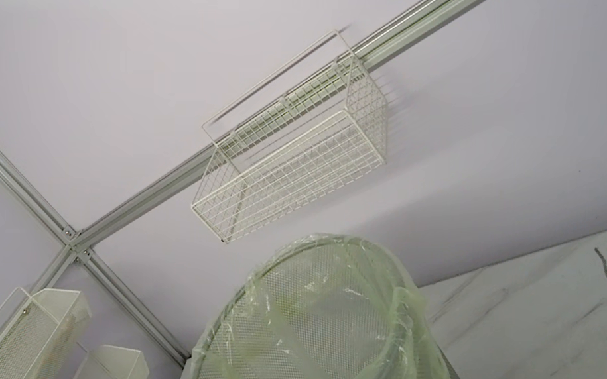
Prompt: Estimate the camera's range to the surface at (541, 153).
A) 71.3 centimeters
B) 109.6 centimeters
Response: A) 71.3 centimeters

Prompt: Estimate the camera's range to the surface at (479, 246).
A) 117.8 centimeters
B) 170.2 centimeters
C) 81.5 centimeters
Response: C) 81.5 centimeters

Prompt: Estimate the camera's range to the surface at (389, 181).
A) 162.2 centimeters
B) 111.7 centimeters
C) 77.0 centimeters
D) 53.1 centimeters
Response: C) 77.0 centimeters

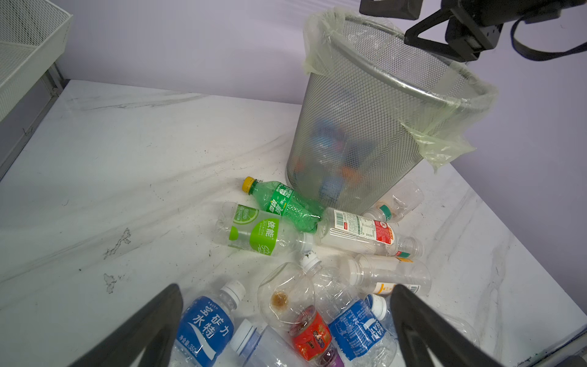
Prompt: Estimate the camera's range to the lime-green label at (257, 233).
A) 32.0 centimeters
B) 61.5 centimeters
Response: A) 32.0 centimeters

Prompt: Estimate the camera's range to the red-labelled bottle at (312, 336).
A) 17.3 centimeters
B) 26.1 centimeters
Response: B) 26.1 centimeters

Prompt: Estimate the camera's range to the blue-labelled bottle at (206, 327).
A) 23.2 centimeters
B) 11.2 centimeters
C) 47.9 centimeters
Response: A) 23.2 centimeters

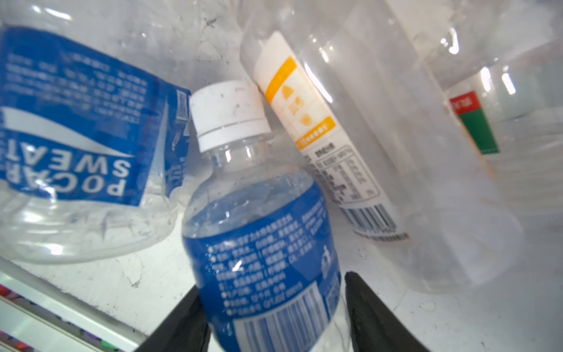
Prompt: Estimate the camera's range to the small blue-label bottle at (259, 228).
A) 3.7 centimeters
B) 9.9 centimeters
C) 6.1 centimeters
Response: C) 6.1 centimeters

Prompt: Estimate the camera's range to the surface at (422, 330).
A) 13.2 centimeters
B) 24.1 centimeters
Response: A) 13.2 centimeters

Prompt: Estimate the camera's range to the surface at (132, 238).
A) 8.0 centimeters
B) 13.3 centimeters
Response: A) 8.0 centimeters

